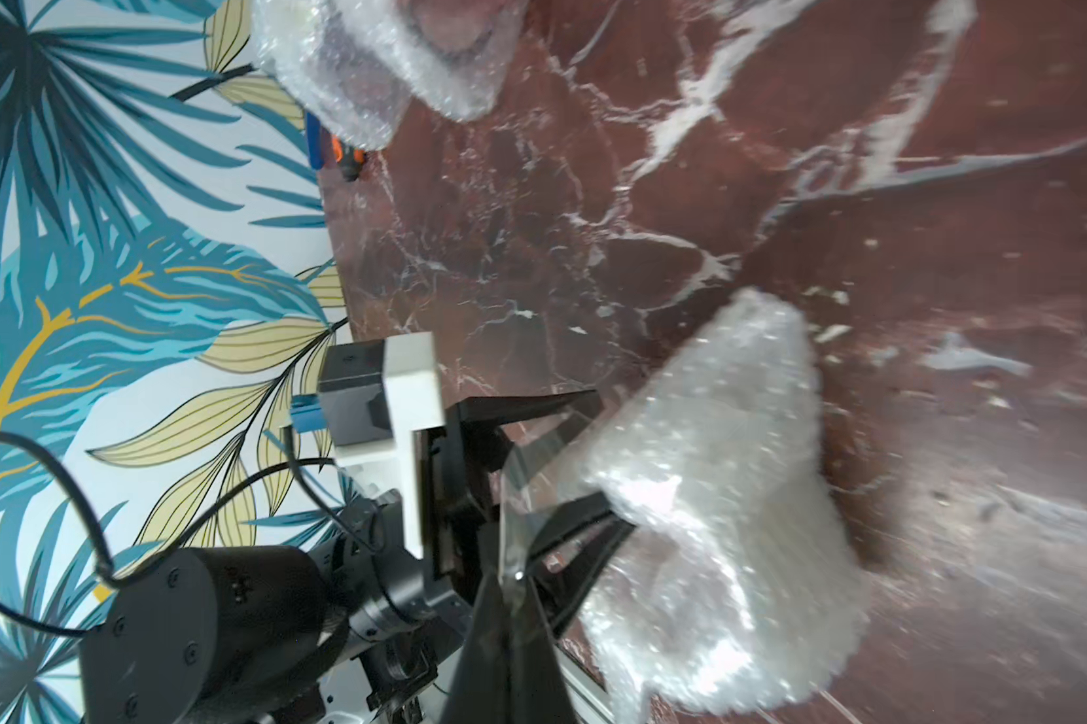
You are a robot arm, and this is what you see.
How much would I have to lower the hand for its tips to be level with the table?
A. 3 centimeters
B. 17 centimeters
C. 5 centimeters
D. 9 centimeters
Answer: B
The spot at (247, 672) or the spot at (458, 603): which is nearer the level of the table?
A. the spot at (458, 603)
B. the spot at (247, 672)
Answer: A
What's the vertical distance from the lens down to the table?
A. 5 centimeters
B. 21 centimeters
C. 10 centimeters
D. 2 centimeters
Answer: B
